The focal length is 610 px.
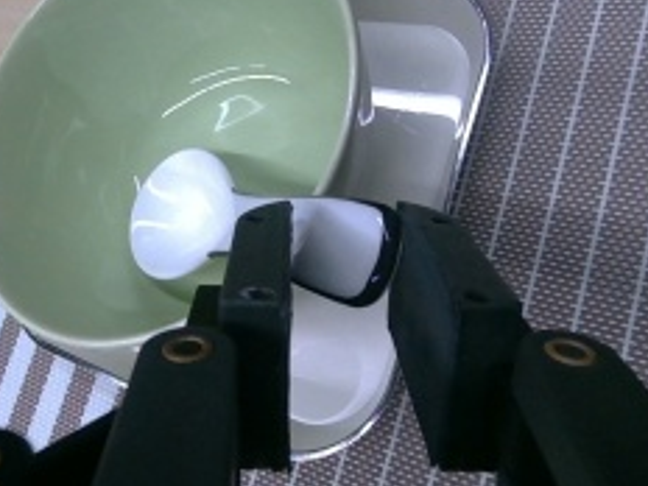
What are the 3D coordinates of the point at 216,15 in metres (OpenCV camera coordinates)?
(-0.034, -0.072, 0.185)

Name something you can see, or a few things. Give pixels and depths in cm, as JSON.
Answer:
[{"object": "white spoon", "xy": [182, 219], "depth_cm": 17.6}]

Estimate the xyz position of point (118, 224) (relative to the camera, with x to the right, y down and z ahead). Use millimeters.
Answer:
(-69, -6, 199)

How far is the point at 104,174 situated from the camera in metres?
0.199

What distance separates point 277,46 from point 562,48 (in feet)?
0.286

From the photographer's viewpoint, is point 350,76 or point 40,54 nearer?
point 350,76

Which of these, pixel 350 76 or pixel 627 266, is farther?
pixel 627 266

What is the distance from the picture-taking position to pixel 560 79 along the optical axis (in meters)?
0.185

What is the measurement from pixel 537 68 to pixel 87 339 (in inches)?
5.93

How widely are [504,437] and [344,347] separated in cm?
10.9

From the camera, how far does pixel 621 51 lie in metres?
0.180

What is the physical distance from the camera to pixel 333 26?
154mm

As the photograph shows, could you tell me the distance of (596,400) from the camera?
65mm

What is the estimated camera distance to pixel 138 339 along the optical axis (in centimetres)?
11.6

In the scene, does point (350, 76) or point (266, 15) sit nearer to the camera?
point (350, 76)

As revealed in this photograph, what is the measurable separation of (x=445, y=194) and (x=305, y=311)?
2.21 inches

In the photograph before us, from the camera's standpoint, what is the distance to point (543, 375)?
0.068m

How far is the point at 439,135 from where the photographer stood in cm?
19.0
